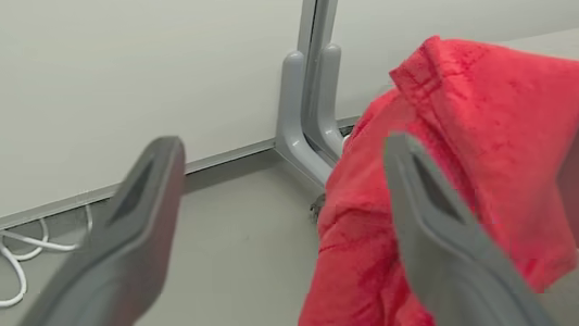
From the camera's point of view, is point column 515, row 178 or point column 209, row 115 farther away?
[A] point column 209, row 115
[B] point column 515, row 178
[A] point column 209, row 115
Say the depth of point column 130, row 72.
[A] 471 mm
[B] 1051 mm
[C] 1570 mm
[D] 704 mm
[D] 704 mm
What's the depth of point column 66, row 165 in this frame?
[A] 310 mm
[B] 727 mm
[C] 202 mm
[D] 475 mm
[B] 727 mm
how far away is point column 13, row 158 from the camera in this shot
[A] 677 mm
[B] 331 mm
[A] 677 mm
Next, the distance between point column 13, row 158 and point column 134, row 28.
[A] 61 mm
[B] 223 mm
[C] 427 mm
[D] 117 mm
[B] 223 mm
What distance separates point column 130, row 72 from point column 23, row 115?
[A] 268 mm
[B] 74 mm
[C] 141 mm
[C] 141 mm
